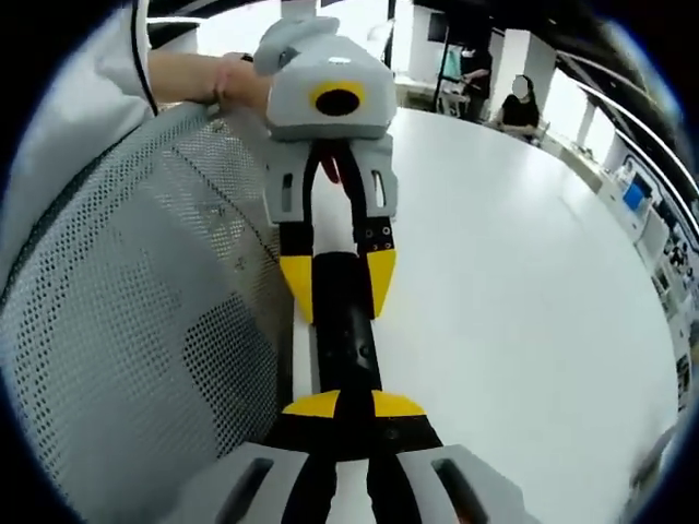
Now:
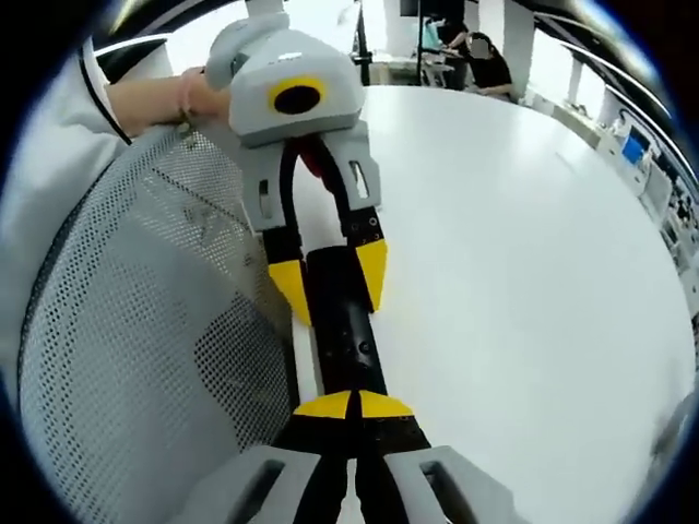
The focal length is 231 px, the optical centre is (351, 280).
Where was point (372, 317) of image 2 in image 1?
[373, 323]
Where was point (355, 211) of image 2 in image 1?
[371, 218]
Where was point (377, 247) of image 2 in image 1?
[387, 255]
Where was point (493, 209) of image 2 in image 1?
[494, 237]
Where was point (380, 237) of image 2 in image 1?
[391, 247]
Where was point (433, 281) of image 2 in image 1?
[433, 297]
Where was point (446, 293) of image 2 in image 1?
[444, 309]
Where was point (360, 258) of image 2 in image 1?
[370, 263]
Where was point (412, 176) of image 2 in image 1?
[421, 197]
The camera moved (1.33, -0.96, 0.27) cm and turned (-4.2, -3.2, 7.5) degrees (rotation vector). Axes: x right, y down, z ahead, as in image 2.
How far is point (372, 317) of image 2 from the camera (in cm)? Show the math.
Match in image 1: (373, 323)
Lens distortion: small
Corrected for the turn = (373, 323) rotated by (4.2, 3.2, -7.5) degrees = (390, 302)
Shift in x = 390 - 372 = 18 px
Pixels from centre = 390 - 351 = 39 px
Depth = (focal length · move right - pixels from centre · move ahead) / shift = (231 · 1.33 - 39 · 0.27) / 18 = (307.23 - 10.53) / 18 = 296.7 / 18 = 16.5 cm
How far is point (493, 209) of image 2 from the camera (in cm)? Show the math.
Match in image 1: (494, 237)
Lens distortion: too large to triangulate
Estimated depth ≈ 21.3 cm
